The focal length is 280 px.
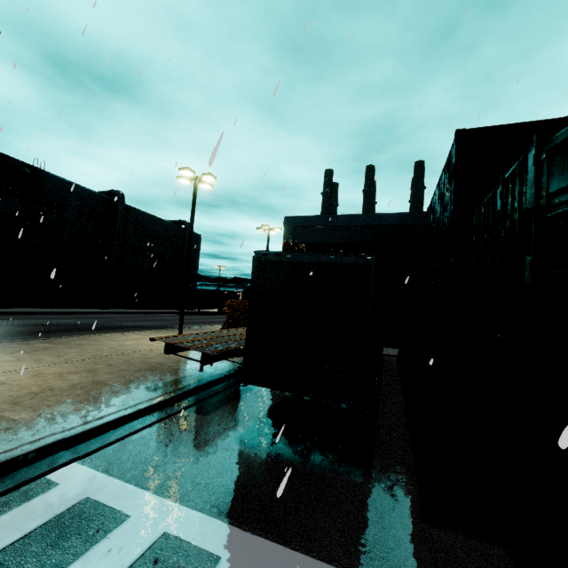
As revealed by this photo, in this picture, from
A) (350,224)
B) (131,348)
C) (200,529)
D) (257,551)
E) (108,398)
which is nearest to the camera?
(257,551)

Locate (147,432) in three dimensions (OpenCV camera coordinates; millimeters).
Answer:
(-2921, 3188, 6090)

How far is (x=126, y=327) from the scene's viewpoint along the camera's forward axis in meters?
23.2

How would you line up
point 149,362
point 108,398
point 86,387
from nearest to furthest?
point 108,398 < point 86,387 < point 149,362

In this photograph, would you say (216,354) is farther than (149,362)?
No

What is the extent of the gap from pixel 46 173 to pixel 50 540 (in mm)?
39409

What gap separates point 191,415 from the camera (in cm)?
712

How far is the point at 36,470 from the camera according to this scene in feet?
14.5

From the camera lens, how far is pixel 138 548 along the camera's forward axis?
3.30 metres

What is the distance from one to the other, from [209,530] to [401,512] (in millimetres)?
2825

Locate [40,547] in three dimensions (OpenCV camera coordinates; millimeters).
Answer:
(-2766, 2988, 3225)

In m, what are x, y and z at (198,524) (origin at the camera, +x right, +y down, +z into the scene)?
(-1.12, 3.16, 3.72)

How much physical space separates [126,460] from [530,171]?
306 inches

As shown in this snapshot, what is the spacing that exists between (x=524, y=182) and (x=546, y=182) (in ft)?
1.88

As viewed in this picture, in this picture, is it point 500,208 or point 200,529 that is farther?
point 500,208

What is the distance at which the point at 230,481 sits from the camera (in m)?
4.69

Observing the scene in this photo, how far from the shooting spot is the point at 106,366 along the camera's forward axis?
9.97 metres

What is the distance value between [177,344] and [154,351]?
21.6 feet

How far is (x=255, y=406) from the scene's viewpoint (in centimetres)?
807

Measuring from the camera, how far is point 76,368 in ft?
31.0

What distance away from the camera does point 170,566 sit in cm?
312

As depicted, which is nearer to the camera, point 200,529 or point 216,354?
point 200,529

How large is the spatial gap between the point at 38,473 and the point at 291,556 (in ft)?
13.1
